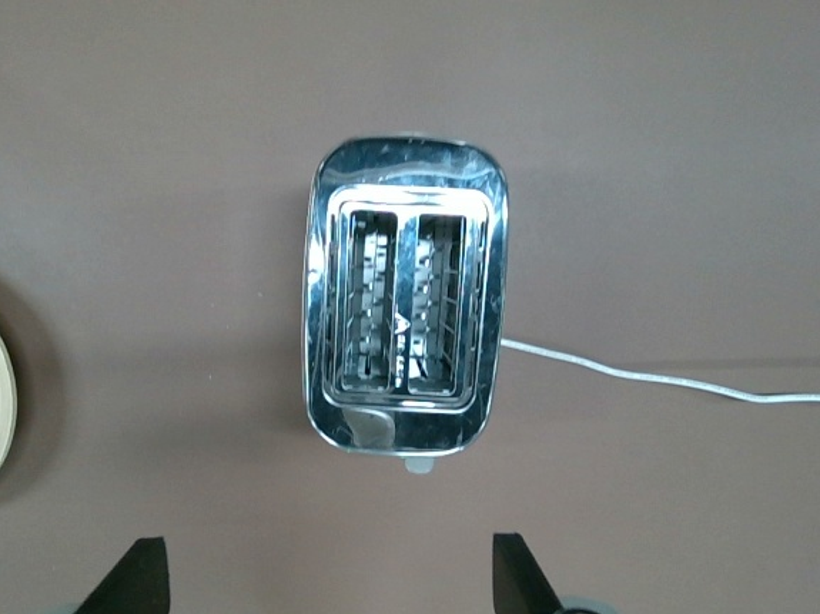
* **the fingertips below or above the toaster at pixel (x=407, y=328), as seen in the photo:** below
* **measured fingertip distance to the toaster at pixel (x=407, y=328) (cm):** 27.5
